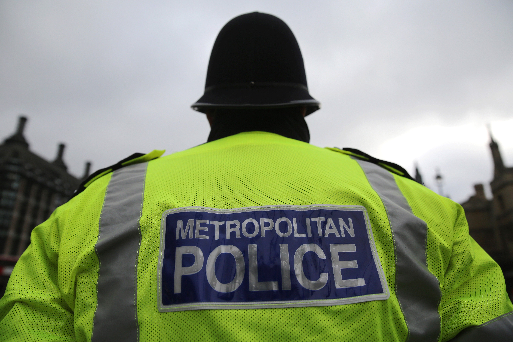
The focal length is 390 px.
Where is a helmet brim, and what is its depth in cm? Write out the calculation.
Pixel: (256, 99)
Endpoints: (191, 105), (318, 101)
Size in the image = √((318 − 191)² + (105 − 101)²) = 127 px
Real size ≈ 24.0 cm
Depth = focal length × real size / size in the image = 390 × 24.0 / 127 = 73.7 cm
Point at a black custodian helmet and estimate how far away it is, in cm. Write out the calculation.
Pixel: (255, 67)
Endpoints: (208, 68), (303, 66)
Size in the image = √((303 − 208)² + (68 − 66)²) = 95 px
Real size ≈ 19.2 cm
Depth = focal length × real size / size in the image = 390 × 19.2 / 95 = 78.8 cm
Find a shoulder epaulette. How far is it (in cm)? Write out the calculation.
Pixel: (374, 160)
Endpoints: (326, 147), (416, 181)
Size in the image = √((416 − 326)² + (181 − 147)²) = 96 px
Real size ≈ 14.9 cm
Depth = focal length × real size / size in the image = 390 × 14.9 / 96 = 60.5 cm
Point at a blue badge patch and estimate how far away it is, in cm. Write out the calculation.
Pixel: (267, 258)
Endpoints: (160, 260), (378, 258)
Size in the image = √((378 − 160)² + (260 − 258)²) = 218 px
Real size ≈ 26.1 cm
Depth = focal length × real size / size in the image = 390 × 26.1 / 218 = 46.7 cm
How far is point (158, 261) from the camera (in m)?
0.469
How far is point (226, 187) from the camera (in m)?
0.520
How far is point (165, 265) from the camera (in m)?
0.467
